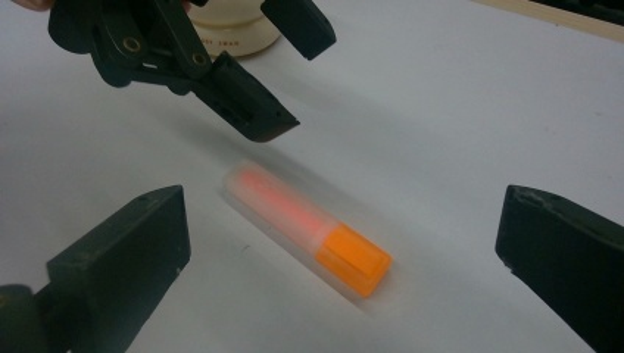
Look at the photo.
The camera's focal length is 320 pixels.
1. which is nearer, the point at [136, 277] or the point at [508, 166]
the point at [136, 277]
2. What is the depth value of the point at [283, 59]?
around 30.4 cm
3. Find the distance between the point at [190, 80] and the point at [283, 59].
around 20.0 cm
